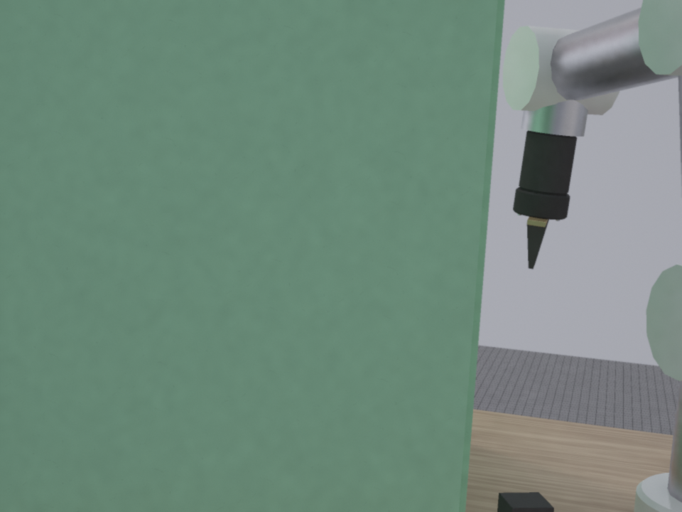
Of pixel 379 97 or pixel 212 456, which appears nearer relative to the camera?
pixel 379 97

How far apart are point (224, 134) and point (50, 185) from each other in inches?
5.51

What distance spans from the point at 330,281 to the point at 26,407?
26.2cm

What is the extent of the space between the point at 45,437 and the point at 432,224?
13.69 inches

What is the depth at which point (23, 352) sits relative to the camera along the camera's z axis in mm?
796

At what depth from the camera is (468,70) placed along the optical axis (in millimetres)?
738

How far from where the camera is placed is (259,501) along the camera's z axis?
0.80 metres

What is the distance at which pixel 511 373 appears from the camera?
5030 mm

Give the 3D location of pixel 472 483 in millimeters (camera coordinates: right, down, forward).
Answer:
(125, 218, 973)

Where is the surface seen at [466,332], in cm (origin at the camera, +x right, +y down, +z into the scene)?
(9.4, 5.7, 76.5)

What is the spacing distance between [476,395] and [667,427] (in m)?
0.83

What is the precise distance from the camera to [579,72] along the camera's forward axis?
1060 millimetres

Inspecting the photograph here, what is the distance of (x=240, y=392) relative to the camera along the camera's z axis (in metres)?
0.79

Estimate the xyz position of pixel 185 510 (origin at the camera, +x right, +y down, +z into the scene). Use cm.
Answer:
(-12.3, 20.0, 80.3)

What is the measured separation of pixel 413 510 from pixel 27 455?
0.31 m

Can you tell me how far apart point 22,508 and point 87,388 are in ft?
0.38

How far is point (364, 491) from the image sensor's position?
2.588ft

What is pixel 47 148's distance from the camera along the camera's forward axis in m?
0.77

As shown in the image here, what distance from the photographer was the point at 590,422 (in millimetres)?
4292
